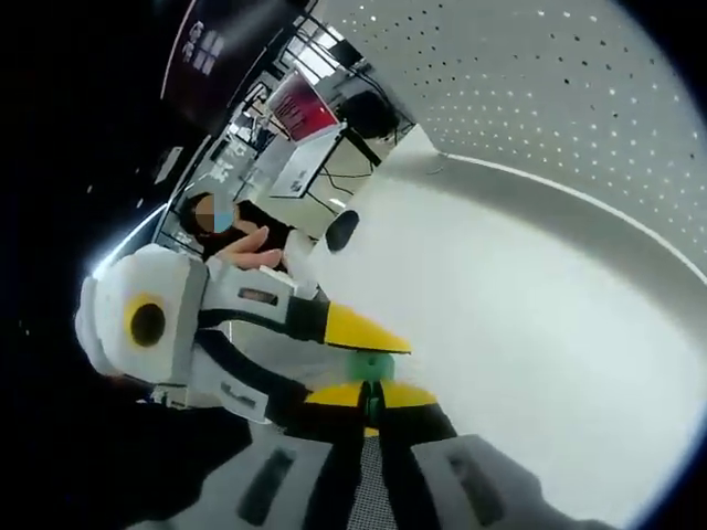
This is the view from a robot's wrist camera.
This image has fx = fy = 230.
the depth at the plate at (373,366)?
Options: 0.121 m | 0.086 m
0.121 m
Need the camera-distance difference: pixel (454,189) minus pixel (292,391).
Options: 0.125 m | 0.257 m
0.257 m
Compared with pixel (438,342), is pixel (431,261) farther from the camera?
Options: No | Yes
Yes
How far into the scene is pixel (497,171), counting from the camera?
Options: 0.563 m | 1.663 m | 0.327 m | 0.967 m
0.327 m
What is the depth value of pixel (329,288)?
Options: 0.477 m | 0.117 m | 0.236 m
0.477 m
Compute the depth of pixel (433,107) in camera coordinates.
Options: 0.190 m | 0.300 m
0.300 m
